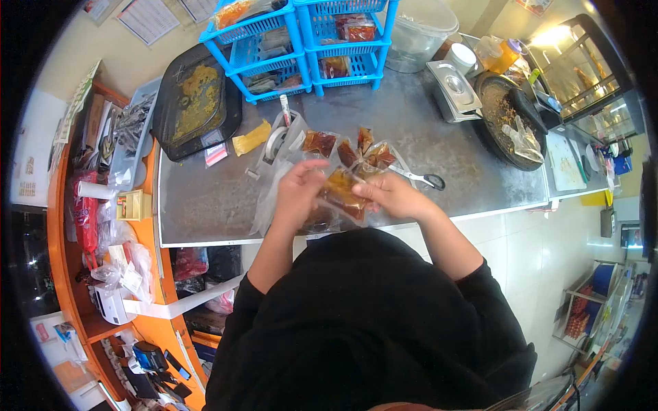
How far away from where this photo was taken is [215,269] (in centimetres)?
131.7

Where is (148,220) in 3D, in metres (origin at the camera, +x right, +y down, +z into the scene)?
(-0.728, 0.046, 0.582)

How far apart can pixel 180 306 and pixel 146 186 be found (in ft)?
1.683

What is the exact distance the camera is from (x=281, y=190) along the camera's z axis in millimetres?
329

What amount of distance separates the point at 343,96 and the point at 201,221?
58.0 centimetres

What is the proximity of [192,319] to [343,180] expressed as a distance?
1439mm

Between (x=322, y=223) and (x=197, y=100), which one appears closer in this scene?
(x=322, y=223)

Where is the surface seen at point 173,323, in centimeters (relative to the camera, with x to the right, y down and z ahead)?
(-66.0, 47.1, 57.4)

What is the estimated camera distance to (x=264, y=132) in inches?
22.33

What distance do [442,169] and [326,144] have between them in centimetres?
33.9

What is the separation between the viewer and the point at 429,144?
0.552 m

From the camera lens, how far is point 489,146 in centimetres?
54.6

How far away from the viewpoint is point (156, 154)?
0.625m

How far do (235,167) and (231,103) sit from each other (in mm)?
226

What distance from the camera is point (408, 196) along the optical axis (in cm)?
31.0

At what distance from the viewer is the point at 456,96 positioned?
1.527ft

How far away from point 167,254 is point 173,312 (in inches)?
9.41

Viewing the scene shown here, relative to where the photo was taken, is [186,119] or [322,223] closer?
[322,223]

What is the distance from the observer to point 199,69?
564 mm

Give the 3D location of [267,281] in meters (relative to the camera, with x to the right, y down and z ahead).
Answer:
(-0.114, 0.123, 0.328)
